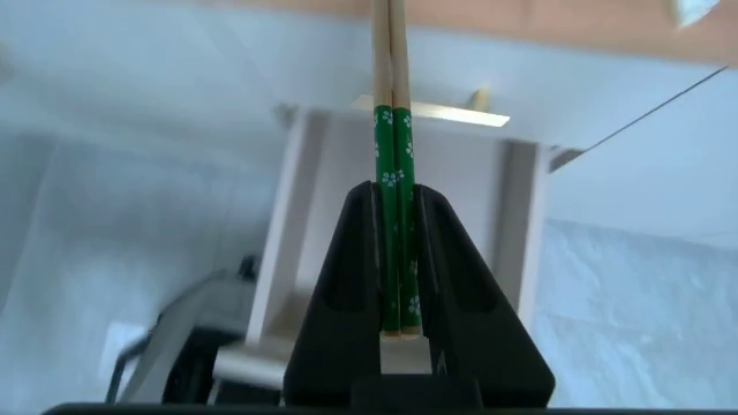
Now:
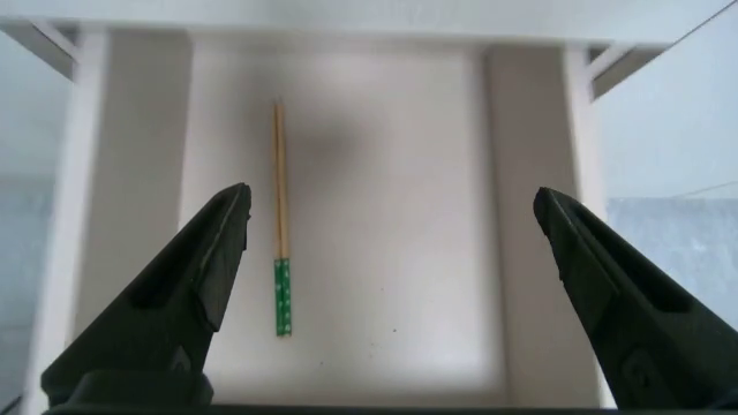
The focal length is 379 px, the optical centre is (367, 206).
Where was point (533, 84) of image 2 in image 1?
[523, 152]
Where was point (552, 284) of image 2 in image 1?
[511, 264]
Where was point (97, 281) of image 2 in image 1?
[290, 219]
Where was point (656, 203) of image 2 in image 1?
[662, 238]
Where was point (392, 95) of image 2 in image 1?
[447, 138]
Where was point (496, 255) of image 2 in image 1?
[492, 246]
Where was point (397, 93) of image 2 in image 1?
[450, 138]
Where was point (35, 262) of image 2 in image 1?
[195, 202]
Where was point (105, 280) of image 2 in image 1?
[292, 219]
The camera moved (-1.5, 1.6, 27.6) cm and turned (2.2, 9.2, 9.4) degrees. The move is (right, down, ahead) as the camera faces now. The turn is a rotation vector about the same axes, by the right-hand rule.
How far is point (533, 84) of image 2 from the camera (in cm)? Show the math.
Same point in image 1: (523, 152)
Lens distortion: small
Corrected for the turn = (523, 152) rotated by (-2.2, -9.2, -9.4) degrees = (446, 150)
Disparity in x = 446 − 533 = -87 px
Pixels from centre = 446 − 367 = 79 px
Depth = (focal length × move right − pixels from centre × move ahead) / disparity = (379 × (-1.5) − 79 × 27.6) / (-87) = (-568.5 − 2180.4) / (-87) = -2748.9 / (-87) = 31.6 cm
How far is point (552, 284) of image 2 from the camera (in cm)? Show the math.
Same point in image 1: (511, 264)
Lens distortion: small
Corrected for the turn = (511, 264) rotated by (-2.2, -9.2, -9.4) degrees = (454, 257)
Disparity in x = 454 − 552 = -98 px
Pixels from centre = 454 − 367 = 87 px
Depth = (focal length × move right − pixels from centre × move ahead) / disparity = (379 × (-1.5) − 87 × 27.6) / (-98) = (-568.5 − 2401.2) / (-98) = -2969.7 / (-98) = 30.3 cm
